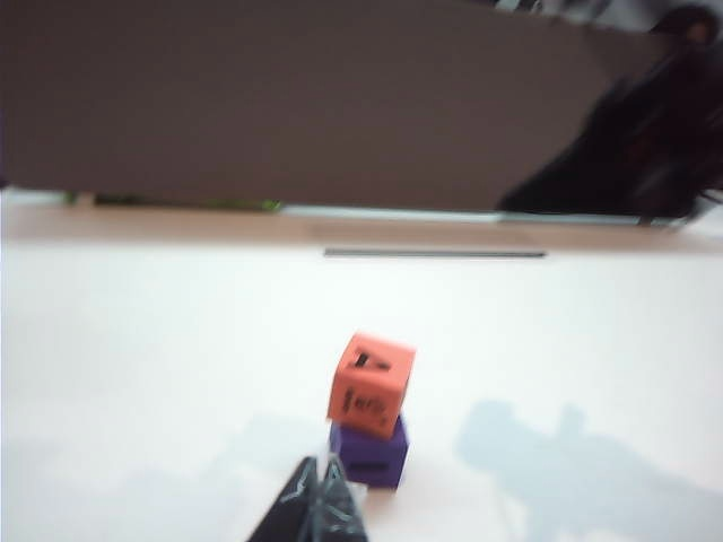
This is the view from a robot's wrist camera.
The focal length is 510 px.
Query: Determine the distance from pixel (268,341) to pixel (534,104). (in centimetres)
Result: 57.5 centimetres
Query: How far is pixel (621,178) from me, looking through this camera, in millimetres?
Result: 241 millimetres
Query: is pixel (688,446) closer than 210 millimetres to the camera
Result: no
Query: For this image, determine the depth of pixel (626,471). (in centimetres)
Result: 45.3 centimetres
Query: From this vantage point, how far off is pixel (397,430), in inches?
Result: 15.1 inches
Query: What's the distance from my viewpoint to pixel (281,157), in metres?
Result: 0.758 metres
